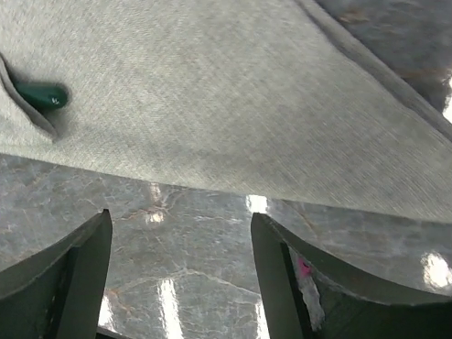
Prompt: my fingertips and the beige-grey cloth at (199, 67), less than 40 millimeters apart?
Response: no

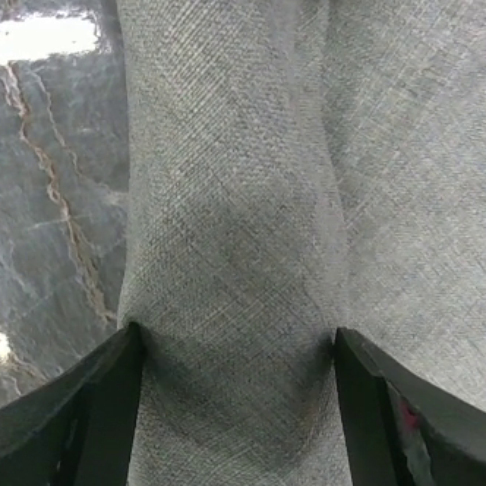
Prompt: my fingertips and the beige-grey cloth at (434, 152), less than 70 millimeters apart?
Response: no

